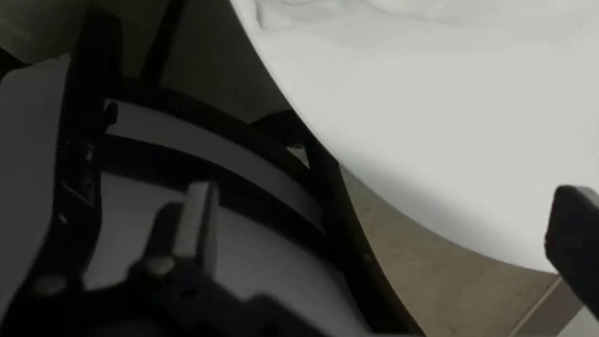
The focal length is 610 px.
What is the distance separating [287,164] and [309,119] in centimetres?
38.7

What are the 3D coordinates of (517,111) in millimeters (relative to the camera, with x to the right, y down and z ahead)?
(160, -43, 456)

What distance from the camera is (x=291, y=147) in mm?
870

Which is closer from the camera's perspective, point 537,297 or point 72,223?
point 72,223

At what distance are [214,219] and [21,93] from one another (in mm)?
543

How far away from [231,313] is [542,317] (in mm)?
1800

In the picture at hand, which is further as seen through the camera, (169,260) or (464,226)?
(464,226)

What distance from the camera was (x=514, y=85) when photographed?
0.44 meters

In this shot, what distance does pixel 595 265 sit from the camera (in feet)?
0.48

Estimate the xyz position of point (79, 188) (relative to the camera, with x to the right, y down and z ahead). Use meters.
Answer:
(-0.167, 0.015, 0.457)

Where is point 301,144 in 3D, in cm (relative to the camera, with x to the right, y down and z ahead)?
(0.3, -3.5, 87.9)

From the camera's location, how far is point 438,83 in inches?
16.79

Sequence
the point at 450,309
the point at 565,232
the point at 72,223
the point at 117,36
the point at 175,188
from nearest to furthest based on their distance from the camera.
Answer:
the point at 565,232
the point at 72,223
the point at 175,188
the point at 117,36
the point at 450,309

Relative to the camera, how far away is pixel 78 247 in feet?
1.36

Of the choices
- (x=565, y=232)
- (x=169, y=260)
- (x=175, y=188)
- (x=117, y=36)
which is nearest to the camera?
(x=169, y=260)

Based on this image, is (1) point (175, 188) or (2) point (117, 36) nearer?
(1) point (175, 188)

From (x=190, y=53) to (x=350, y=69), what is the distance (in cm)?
81.3

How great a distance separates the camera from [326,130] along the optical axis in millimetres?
424

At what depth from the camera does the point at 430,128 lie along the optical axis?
0.45 metres

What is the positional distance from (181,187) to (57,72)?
7.28 inches

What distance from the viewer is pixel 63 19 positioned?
107.4 centimetres

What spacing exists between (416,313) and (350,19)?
142.5 cm

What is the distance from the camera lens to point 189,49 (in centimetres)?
115.7
